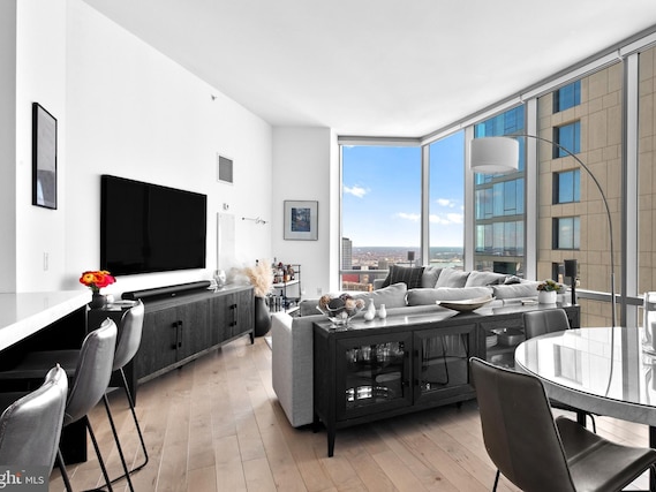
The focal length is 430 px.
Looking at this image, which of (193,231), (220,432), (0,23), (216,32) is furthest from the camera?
(193,231)

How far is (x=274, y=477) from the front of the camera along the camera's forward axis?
7.49 feet

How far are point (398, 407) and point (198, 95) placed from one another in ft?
13.6

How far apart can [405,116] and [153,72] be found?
11.8ft

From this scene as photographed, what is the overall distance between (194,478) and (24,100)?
2.17 meters

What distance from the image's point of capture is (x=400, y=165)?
25.3 ft

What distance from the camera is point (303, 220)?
7.09 meters

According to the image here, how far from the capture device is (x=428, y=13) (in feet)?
11.5

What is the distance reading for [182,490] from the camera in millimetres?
2168

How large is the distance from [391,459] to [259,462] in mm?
749

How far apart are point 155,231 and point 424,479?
3.31m

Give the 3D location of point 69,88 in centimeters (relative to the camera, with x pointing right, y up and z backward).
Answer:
(-199, 122, -336)

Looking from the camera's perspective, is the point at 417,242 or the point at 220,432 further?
the point at 417,242

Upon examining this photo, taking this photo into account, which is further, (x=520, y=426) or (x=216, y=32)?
(x=216, y=32)

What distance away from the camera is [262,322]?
219 inches

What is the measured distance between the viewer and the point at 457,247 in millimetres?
6774

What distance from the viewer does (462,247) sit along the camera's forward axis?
6605 mm

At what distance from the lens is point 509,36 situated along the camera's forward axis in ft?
12.6

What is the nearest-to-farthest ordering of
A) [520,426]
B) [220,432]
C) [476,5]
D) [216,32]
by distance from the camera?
[520,426] → [220,432] → [476,5] → [216,32]

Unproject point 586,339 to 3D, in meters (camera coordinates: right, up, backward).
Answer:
(1.23, -0.44, -2.01)

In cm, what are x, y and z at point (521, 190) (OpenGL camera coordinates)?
(241, 69, -528)

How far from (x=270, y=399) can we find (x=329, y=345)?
3.84ft

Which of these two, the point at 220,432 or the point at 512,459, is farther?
the point at 220,432
